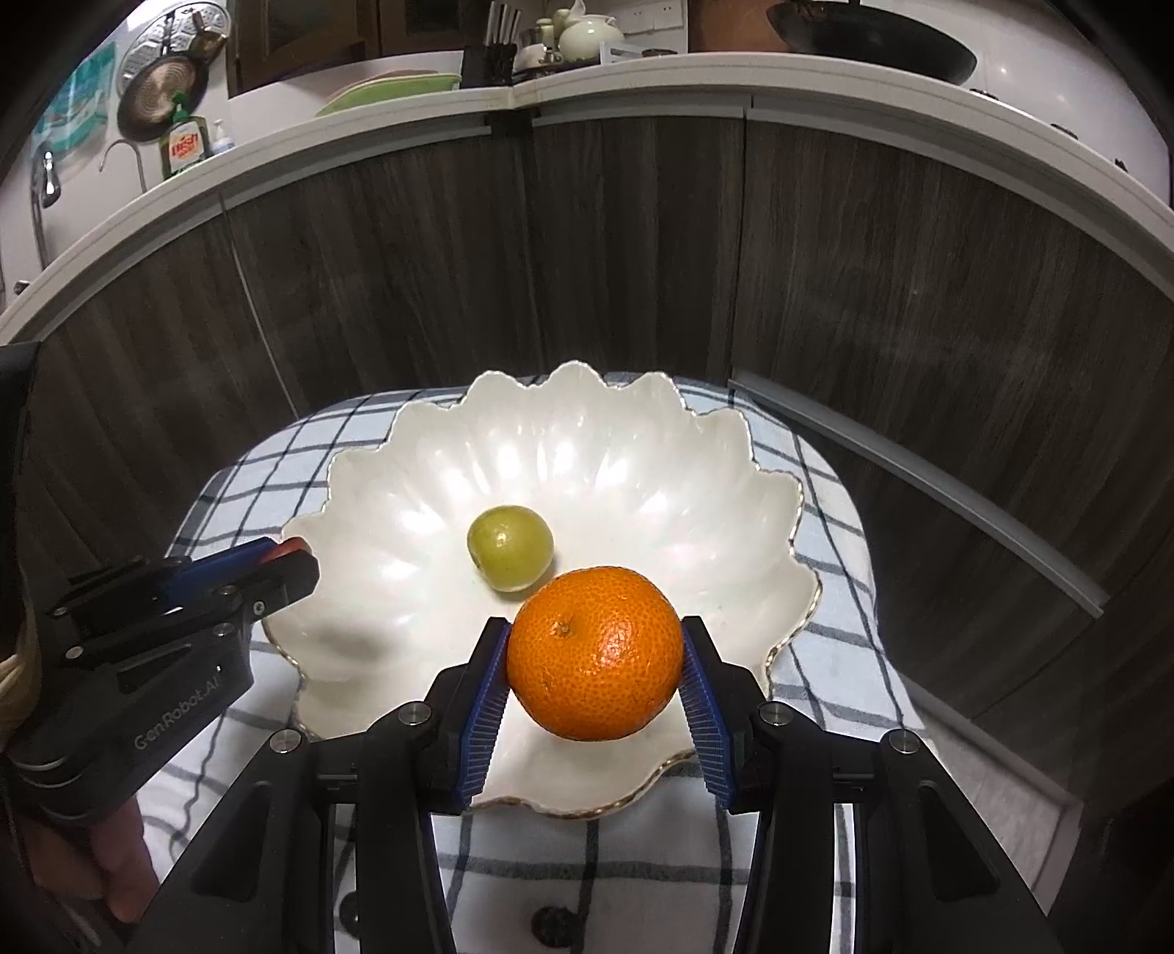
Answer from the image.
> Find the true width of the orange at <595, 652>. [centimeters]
Around 4.3 cm across.
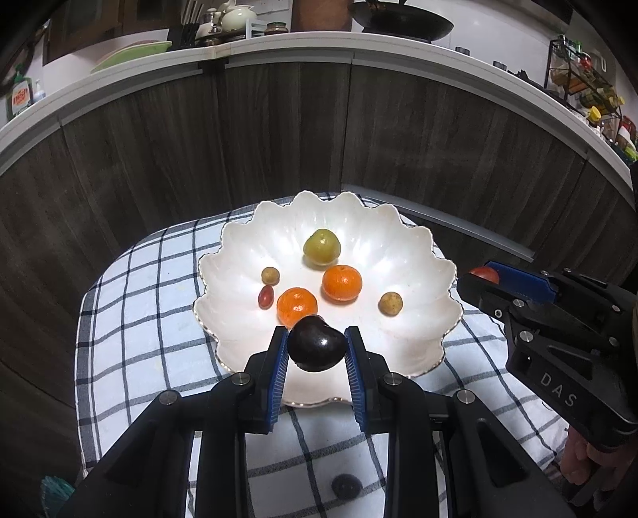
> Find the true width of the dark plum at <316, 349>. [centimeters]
Around 2.7 cm across.
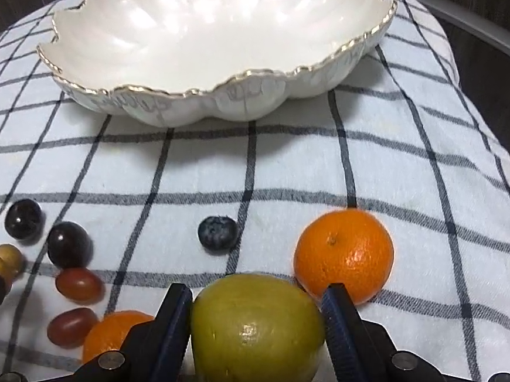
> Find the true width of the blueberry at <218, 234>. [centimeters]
Around 2.2 cm across.
